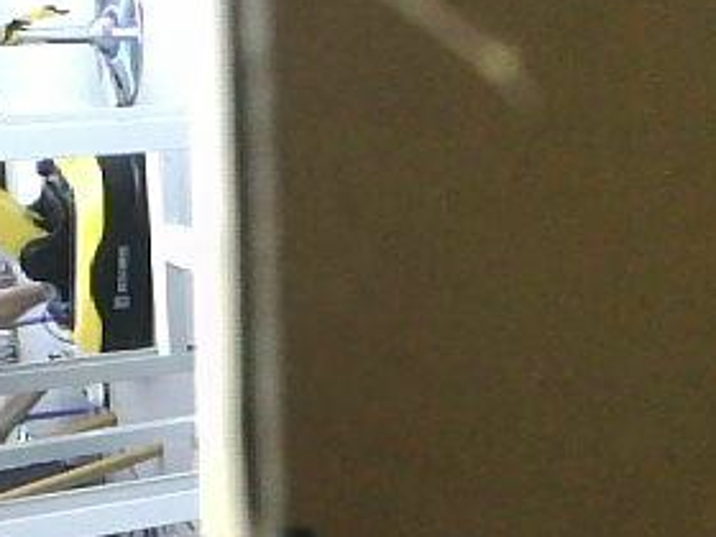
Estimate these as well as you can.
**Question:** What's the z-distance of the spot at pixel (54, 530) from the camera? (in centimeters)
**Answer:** 237.6 centimeters or so.

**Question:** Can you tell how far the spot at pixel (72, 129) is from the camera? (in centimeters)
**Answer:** Roughly 192.9 centimeters.

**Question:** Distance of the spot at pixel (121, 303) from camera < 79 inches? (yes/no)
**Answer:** No

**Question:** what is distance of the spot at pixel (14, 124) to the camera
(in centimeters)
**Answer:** 188.0 centimeters, roughly.

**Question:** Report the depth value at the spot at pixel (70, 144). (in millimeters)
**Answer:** Estimated at 1925 millimeters.

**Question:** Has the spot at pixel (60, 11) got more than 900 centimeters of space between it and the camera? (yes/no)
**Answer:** No

